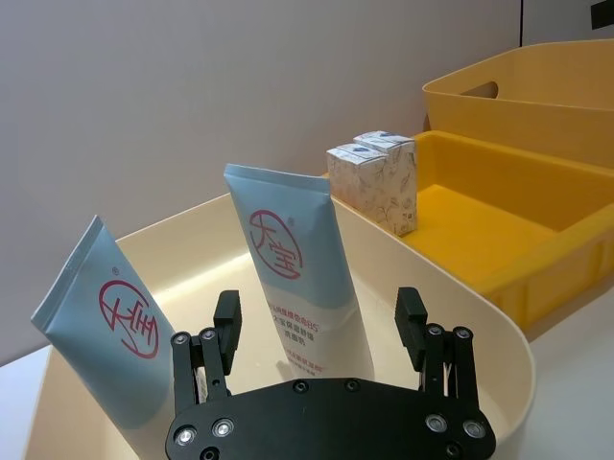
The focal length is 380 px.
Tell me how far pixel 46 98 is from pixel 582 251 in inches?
16.92

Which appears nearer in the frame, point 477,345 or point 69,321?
point 69,321

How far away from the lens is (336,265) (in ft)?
0.548

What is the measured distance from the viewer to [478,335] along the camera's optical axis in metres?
0.214

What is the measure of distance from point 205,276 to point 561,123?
37.0 cm

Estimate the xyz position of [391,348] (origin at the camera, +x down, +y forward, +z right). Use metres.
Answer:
(0.087, 0.280, 0.064)

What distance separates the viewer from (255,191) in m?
0.177

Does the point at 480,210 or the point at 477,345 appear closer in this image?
the point at 477,345

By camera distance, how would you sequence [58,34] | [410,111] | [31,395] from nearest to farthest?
[58,34] → [31,395] → [410,111]

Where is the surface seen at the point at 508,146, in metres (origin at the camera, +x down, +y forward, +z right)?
(-0.083, 0.365, 0.198)

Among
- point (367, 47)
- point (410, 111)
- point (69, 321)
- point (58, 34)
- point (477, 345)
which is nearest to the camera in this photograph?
point (69, 321)

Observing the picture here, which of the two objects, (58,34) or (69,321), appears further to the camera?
(58,34)

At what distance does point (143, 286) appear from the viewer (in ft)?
0.603

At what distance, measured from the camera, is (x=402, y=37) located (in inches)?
17.15

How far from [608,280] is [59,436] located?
39.6cm

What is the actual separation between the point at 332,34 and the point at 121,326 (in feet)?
1.207

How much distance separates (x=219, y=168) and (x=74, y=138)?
13.6cm

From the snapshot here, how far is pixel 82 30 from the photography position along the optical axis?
314 mm

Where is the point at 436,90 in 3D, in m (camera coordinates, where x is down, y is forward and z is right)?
(-0.177, 0.471, 0.164)

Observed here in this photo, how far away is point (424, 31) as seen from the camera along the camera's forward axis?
17.46 inches

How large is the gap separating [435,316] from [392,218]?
0.478ft

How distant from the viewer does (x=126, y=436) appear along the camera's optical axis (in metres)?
0.150

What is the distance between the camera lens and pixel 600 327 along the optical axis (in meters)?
0.259
